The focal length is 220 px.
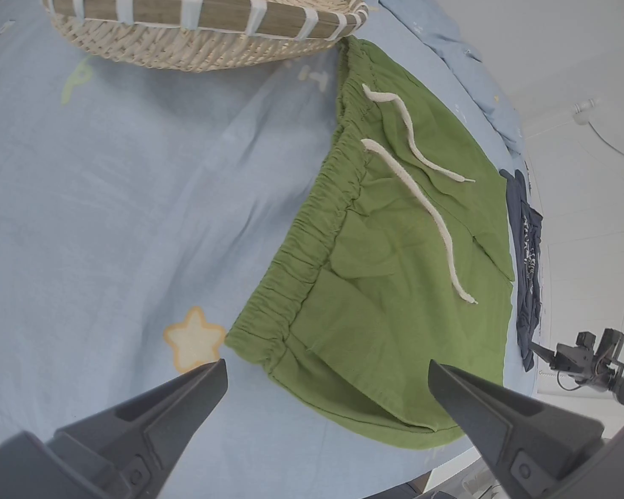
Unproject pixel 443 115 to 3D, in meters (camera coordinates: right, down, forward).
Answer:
(0.195, -0.206, 0.270)

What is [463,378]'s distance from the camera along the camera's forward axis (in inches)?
2.48

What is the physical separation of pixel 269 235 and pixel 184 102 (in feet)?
0.377

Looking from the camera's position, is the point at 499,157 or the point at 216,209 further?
the point at 499,157

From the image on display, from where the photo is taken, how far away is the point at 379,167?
0.160 metres

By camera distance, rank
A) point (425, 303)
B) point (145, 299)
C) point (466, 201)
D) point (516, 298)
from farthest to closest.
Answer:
point (516, 298) > point (466, 201) > point (425, 303) > point (145, 299)

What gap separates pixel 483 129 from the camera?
477mm

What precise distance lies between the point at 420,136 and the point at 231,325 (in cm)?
26.8

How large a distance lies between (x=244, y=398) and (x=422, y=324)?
0.486 feet

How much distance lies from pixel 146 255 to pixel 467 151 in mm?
459

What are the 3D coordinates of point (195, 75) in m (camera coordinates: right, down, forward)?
(-0.090, -0.132, 0.132)

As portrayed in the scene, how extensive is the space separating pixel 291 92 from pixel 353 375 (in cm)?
22.8

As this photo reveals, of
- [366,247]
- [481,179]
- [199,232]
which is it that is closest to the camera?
[199,232]

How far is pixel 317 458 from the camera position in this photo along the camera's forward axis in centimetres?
12.7

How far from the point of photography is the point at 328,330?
0.131 meters

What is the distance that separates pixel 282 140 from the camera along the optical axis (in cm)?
16.0

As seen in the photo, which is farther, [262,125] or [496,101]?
[496,101]

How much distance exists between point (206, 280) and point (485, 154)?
0.627 meters

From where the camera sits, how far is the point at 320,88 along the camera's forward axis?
0.188 m

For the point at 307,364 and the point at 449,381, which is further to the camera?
the point at 307,364

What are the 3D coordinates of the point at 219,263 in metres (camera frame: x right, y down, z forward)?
(-0.055, 0.008, 0.127)

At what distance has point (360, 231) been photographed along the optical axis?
0.482 feet

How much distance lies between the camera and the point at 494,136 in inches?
21.14
